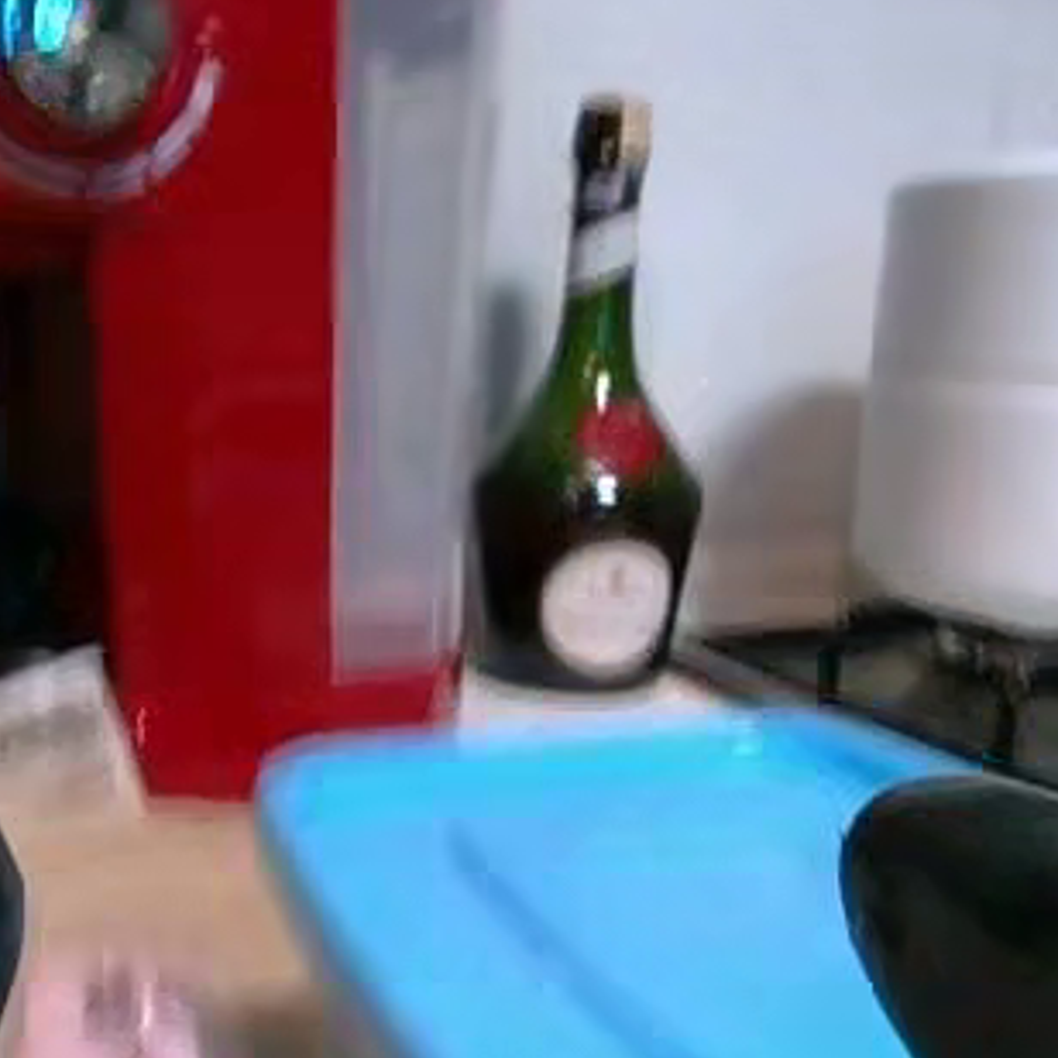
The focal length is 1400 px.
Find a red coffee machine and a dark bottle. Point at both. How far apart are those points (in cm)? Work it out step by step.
Red coffee machine: pixel (180, 115), depth ~ 38.0 cm
Dark bottle: pixel (585, 503), depth ~ 58.5 cm
Offset in the image plane ~ 16.6 cm
Depth offset = 58.5 - 38.0 = 20.5 cm
Total distance = sqrt(offset in the image plane**2 + depth offset**2) = sqrt(16.6**2 + 20.5**2) = 26.4 cm
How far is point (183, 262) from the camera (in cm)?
39.8
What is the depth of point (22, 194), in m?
0.372
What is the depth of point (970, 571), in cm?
55.2
